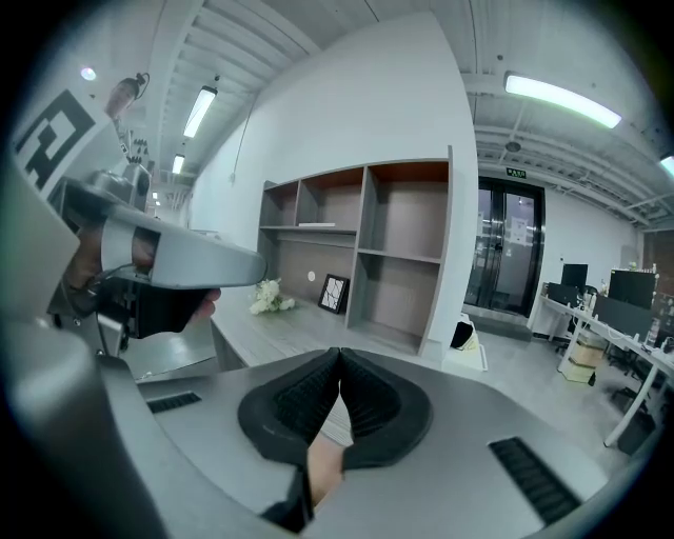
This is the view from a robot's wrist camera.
Which one is farther, camera-wise: point [207, 225] or point [202, 284]? Format: JSON
=> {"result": "point [207, 225]"}
Estimate the camera's range to point [419, 182]. Answer in millimeters. Roughly is fine. Format: JSON
=> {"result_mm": 483}
Q: distance between point [354, 282] and point [202, 284], in millimeters? Roughly is fine. Format: JSON
=> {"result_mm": 462}
Is point [210, 153] further away from the camera than point [416, 199]? Format: JSON
=> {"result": true}
Along the viewing direction, how far away is point [354, 282], in millimeters? Roughly is fine. Format: JSON
=> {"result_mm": 518}
What's the distance from my viewpoint to point [301, 224], in millimeters? Roughly is fine. Format: JSON
=> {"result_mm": 632}
